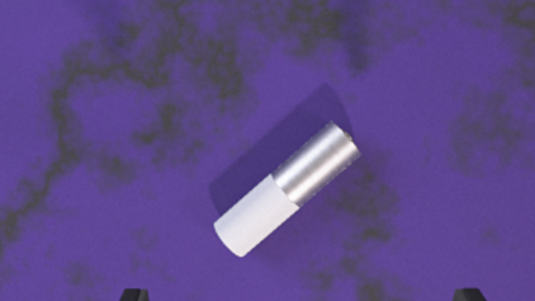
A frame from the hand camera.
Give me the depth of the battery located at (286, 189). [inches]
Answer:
7.3
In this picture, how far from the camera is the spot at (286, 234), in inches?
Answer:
8.1
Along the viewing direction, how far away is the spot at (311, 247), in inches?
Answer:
8.0
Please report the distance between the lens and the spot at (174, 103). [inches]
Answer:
8.1
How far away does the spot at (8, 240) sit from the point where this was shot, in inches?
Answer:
8.4
